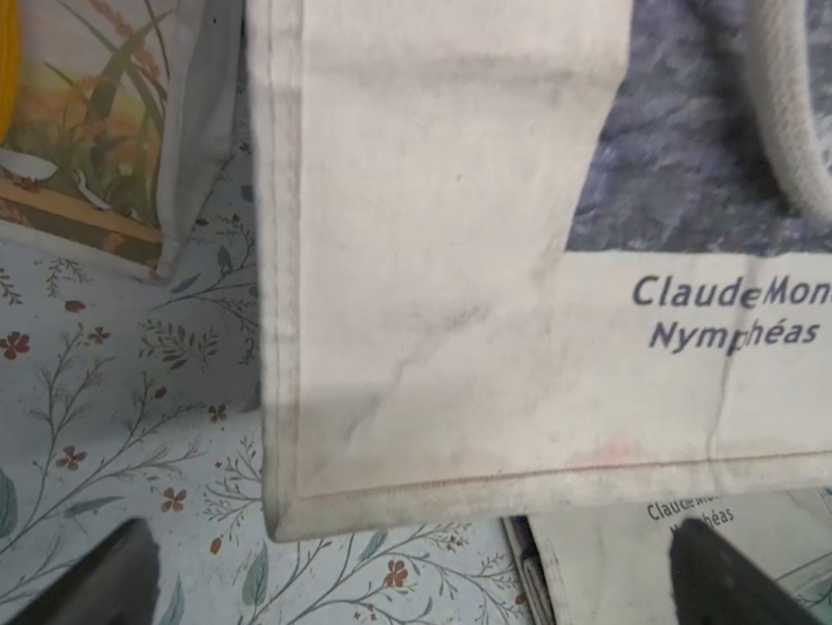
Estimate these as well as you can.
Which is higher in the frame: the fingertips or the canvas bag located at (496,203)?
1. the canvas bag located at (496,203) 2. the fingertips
1. the canvas bag located at (496,203)
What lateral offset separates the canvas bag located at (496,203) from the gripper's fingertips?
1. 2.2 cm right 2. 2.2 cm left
1. 2.2 cm right
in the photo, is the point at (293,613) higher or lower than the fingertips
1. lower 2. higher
1. lower
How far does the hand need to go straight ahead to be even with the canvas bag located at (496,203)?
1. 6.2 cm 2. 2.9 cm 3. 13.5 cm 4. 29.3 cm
1. 6.2 cm
